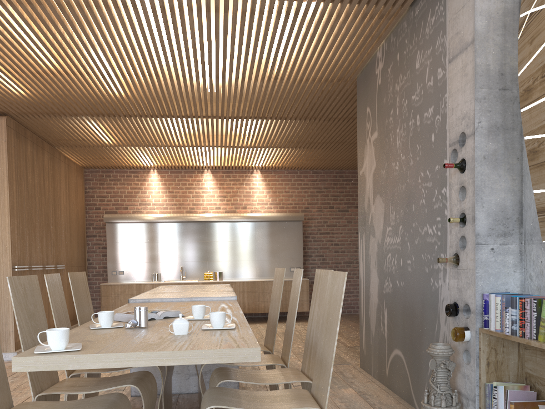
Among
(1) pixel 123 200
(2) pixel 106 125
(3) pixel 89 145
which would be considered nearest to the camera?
(2) pixel 106 125

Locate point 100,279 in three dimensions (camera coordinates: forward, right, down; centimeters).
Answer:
(1031, -368, 160)

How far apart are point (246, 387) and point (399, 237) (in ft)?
6.78

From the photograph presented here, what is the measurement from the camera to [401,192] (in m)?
4.28

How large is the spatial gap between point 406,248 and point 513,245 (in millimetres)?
1133

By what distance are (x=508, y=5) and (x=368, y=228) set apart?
2505 millimetres

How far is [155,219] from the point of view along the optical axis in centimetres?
997

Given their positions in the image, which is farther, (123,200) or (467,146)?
(123,200)

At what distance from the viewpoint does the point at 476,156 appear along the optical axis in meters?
3.09

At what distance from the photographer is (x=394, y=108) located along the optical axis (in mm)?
4528

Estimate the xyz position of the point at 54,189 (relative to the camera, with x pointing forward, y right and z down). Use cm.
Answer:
(840, -369, -24)

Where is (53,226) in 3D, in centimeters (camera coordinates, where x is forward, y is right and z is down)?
(822, -366, 37)

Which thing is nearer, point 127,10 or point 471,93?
point 471,93

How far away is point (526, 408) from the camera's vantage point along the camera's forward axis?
2.64 metres

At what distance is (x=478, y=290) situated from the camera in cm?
299

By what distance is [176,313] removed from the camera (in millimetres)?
3200

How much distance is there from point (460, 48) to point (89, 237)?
8868 mm

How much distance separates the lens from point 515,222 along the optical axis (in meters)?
3.07

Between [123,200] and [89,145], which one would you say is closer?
[89,145]

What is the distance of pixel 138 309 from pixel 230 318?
622mm

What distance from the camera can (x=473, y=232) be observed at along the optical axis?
10.0 ft

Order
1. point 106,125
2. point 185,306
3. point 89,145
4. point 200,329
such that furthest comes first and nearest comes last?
point 89,145, point 106,125, point 185,306, point 200,329

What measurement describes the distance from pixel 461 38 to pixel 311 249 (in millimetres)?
7844
